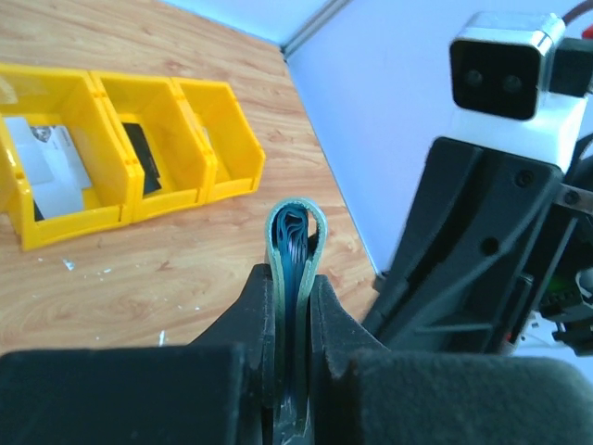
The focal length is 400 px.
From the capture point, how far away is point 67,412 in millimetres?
31

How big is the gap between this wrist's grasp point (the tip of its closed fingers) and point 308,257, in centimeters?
2.8

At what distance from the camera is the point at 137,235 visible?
0.514m

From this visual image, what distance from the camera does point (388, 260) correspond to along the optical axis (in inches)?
38.63

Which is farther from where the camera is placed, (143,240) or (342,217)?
(342,217)

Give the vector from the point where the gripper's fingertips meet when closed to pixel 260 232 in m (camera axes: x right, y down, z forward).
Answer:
(-0.061, -0.003, 0.537)

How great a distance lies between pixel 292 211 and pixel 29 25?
587mm

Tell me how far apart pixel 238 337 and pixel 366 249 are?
3.099 feet

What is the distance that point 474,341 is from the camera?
186mm

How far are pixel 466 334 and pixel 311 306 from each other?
114mm

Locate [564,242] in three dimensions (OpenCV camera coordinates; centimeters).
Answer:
(12.4, 0.9, 18.3)

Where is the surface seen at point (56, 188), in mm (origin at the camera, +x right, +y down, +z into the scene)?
(-274, -39, 454)

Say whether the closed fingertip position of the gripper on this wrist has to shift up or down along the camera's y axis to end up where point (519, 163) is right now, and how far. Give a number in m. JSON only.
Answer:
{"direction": "up", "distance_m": 0.045}

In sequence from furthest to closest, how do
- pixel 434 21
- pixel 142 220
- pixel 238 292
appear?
pixel 434 21, pixel 238 292, pixel 142 220

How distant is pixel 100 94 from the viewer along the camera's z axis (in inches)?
18.22

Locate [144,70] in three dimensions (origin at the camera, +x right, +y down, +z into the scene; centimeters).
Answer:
(-24.4, -24.2, 64.0)

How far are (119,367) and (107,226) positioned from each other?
0.470 metres

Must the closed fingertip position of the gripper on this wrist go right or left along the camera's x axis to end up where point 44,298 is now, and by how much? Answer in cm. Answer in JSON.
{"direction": "left", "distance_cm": 25.9}

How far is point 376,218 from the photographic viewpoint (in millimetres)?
987

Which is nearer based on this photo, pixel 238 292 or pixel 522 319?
pixel 522 319

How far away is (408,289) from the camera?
0.171 meters

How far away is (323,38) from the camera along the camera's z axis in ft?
3.346

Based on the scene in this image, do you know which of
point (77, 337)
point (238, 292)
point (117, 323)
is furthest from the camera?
point (238, 292)

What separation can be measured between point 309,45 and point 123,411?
1.123 meters

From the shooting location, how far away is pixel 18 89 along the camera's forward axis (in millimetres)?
423

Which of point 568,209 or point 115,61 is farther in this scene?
point 115,61

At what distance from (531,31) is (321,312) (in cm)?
15.5
